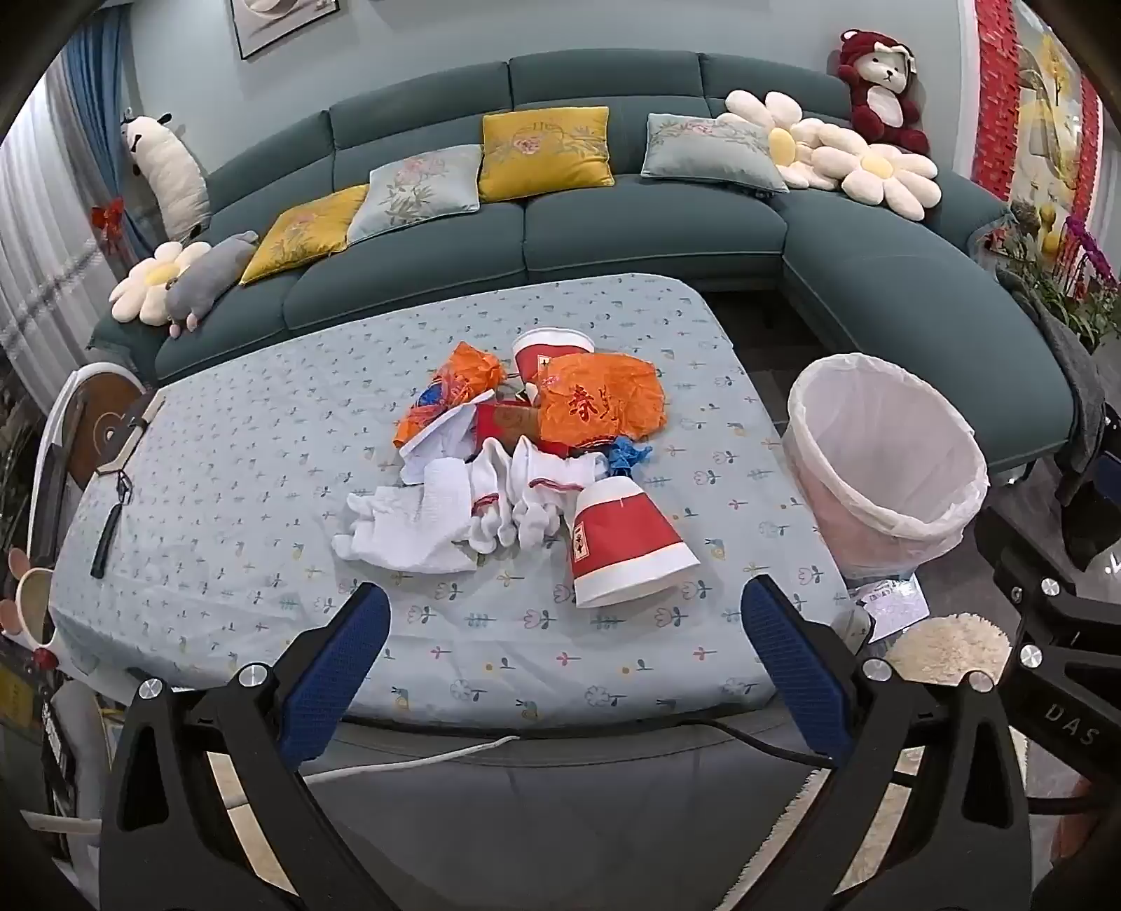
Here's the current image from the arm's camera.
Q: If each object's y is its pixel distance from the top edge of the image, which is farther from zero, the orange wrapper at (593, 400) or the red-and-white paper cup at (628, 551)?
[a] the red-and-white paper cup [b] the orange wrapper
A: [a]
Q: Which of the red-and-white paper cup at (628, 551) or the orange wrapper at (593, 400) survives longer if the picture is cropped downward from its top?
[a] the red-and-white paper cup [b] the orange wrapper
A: [a]
